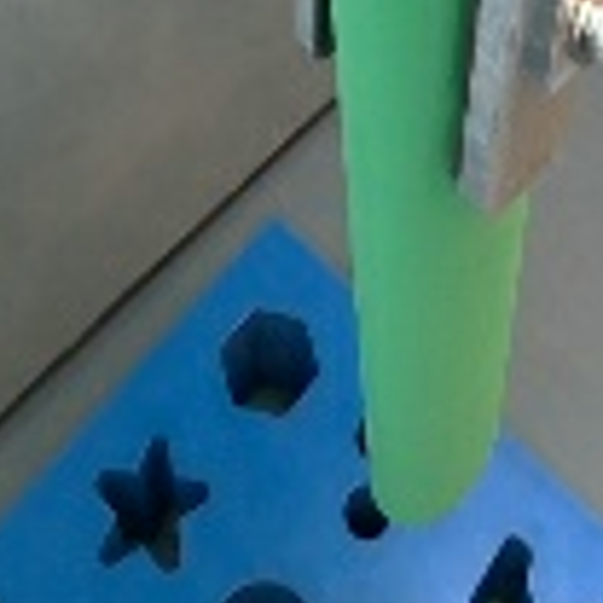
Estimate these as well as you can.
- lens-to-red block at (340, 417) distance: No red block in this image
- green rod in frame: Yes
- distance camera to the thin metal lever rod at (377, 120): Not in view
